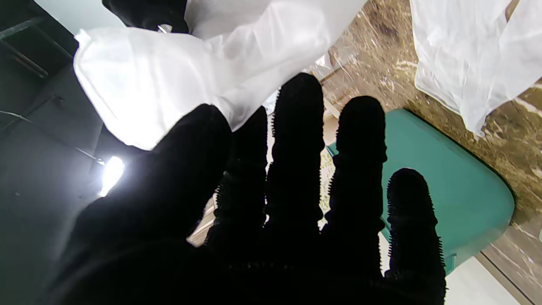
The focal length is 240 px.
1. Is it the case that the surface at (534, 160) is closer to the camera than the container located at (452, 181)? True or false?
True.
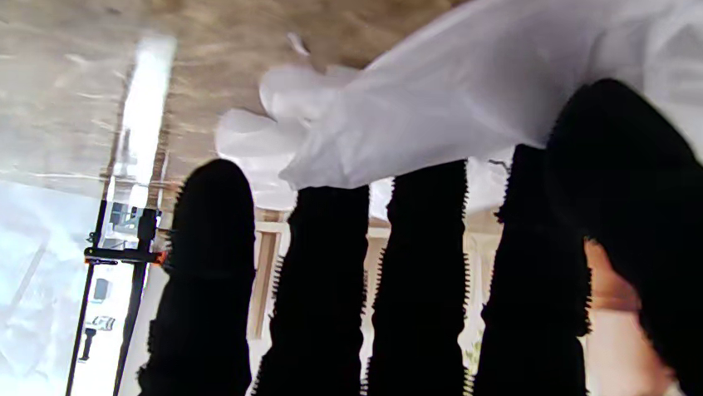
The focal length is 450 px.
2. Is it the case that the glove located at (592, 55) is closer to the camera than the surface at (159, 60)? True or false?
True.
